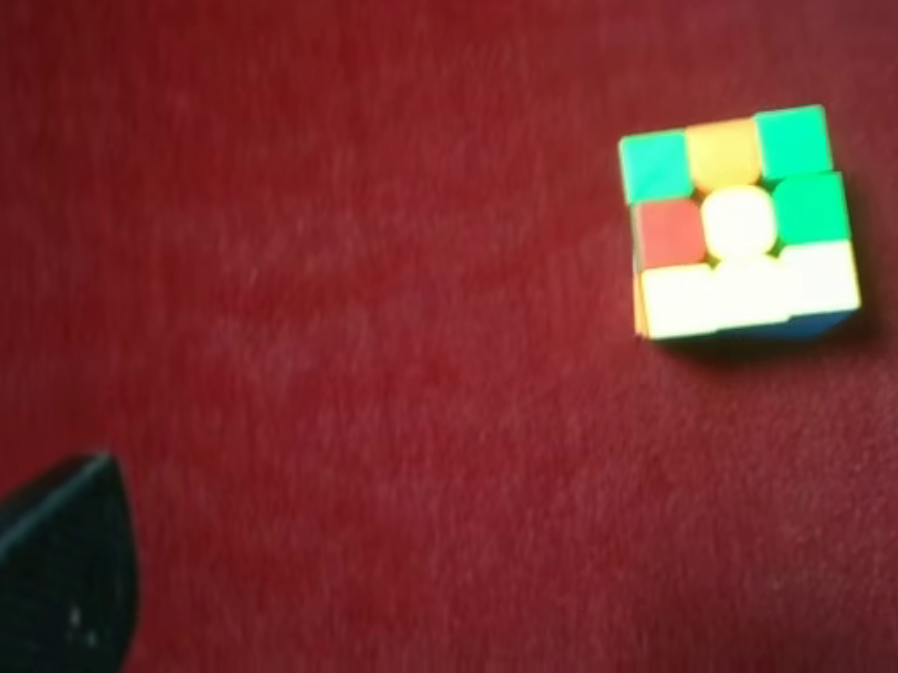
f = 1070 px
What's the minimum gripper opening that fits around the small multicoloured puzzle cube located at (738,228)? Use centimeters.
Approximately 5.5 cm.

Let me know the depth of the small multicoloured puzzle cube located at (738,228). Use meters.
Approximately 0.278 m.

